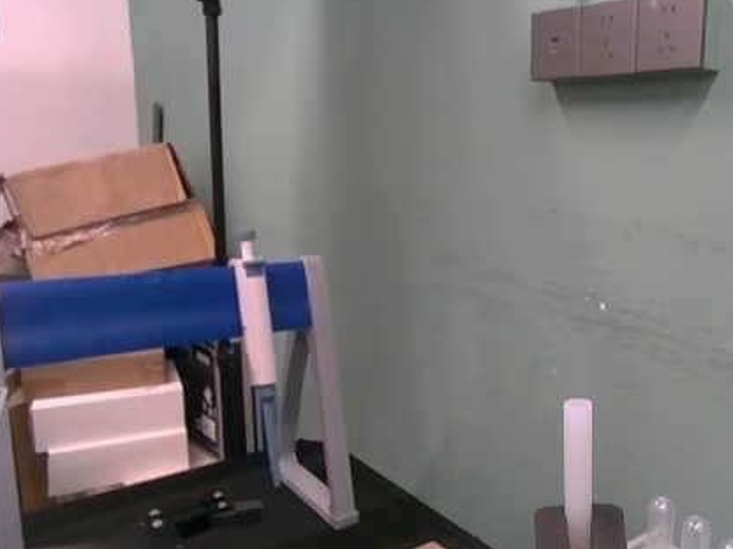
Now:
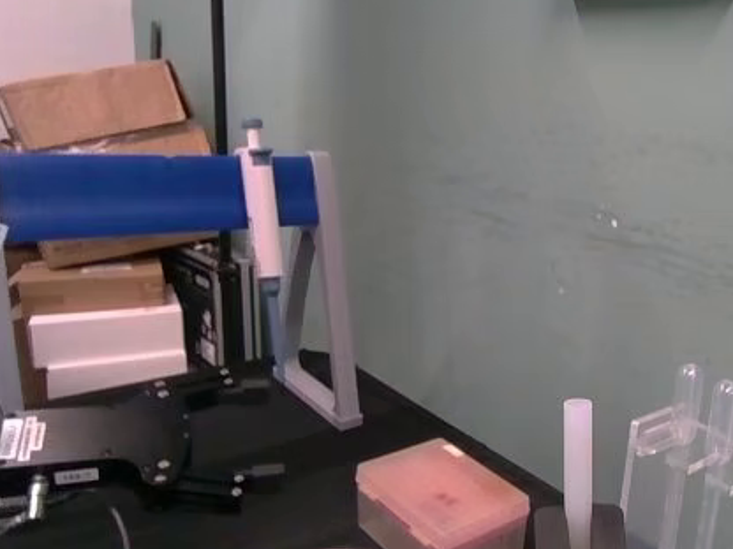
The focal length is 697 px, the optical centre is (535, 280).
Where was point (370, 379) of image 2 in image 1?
[366, 470]
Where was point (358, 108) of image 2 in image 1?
[353, 190]
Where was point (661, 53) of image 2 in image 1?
[640, 145]
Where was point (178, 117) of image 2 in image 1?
[179, 197]
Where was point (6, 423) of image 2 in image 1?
out of view
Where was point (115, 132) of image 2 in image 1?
[118, 215]
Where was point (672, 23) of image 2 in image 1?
[649, 117]
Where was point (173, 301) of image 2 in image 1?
[174, 378]
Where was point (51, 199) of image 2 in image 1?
[52, 324]
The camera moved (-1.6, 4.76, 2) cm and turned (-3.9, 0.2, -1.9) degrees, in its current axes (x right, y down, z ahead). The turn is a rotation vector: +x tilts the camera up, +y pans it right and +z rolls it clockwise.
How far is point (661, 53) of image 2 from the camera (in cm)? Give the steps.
In image 1: (640, 145)
Lens distortion: small
Corrected for the turn = (640, 145) rotated by (3.9, -0.2, 1.9) degrees = (644, 99)
Disparity in y = 99 - 53 = 46 px
Pixels from centre = 99 - 280 = -181 px
Depth = (focal length * move down - pixels from centre * move ahead) / disparity = (697 * 4.76 - (-181) * 2) / 46 = (3317.72 - (-362)) / 46 = 3679.72 / 46 = 80.0 cm
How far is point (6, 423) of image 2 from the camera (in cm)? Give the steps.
In image 1: out of view, so can't triangulate
Depth by eye ≈ 38.9 cm
